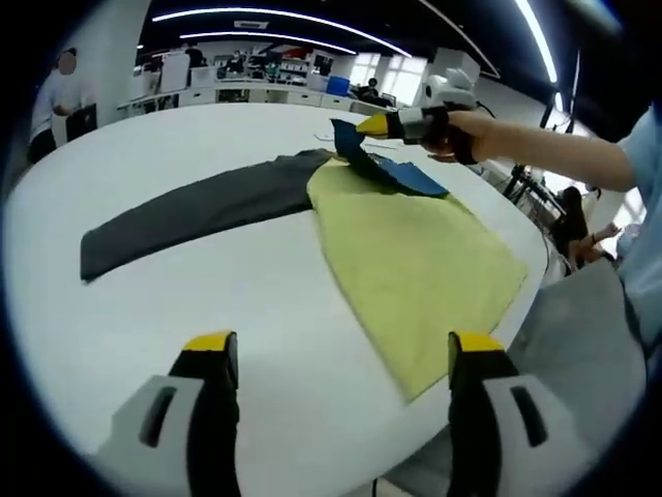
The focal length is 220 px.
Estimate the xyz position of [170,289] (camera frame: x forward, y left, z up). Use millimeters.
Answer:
(149, 154, -40)

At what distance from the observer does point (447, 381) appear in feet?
0.470

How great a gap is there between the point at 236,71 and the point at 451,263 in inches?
250.11

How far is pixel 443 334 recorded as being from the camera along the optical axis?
17.7 cm

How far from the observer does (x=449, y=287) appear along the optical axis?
22.8 centimetres

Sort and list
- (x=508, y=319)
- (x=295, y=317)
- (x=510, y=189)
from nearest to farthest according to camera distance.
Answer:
1. (x=295, y=317)
2. (x=508, y=319)
3. (x=510, y=189)

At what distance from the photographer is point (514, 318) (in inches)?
8.41

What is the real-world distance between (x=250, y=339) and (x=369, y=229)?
0.189m

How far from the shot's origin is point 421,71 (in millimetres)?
3884

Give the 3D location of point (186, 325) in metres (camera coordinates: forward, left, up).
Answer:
(0.132, 0.121, -0.064)

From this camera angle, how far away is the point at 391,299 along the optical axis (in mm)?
200

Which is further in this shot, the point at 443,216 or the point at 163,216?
the point at 443,216

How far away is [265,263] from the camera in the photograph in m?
0.198

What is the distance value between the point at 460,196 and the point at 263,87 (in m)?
2.387

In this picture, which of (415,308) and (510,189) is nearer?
(415,308)

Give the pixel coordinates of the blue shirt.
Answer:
(398, 173)

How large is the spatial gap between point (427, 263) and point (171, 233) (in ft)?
0.985

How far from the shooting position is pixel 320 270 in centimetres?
20.8

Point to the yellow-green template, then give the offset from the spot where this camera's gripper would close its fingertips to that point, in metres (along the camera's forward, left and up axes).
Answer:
(419, 259), offset (0.130, -0.099, 0.032)
